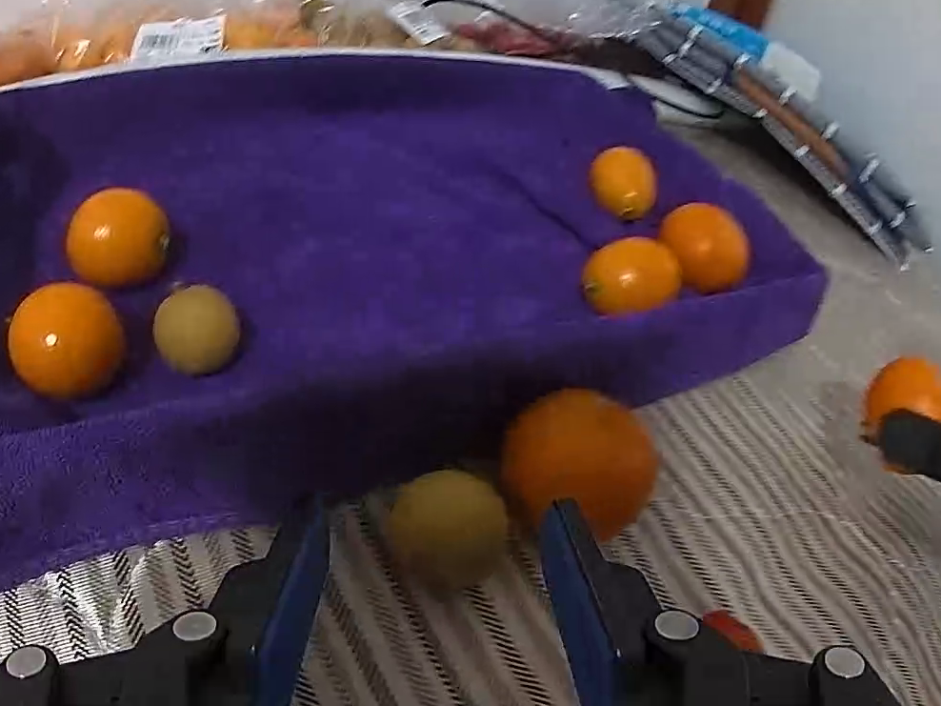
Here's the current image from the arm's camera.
In the photo, is the purple towel located at (398,221) further right or further left than the small greenish-brown round fruit located at (197,329)?
Right.

In image coordinates, is the greenish-yellow fruit located at (446,527) located right or left of the small greenish-brown round fruit located at (197,329)?
Right.

With the small greenish-brown round fruit located at (197,329) as the fixed target, is the purple towel located at (398,221) moved down or up in the image?
Down.

in the picture, is the purple towel located at (398,221) down or up relative to the greenish-yellow fruit located at (446,527)?
Up.

What depth direction, closer to the camera or farther from it, takes the purple towel located at (398,221) to the small greenish-brown round fruit located at (197,329)?
Closer.

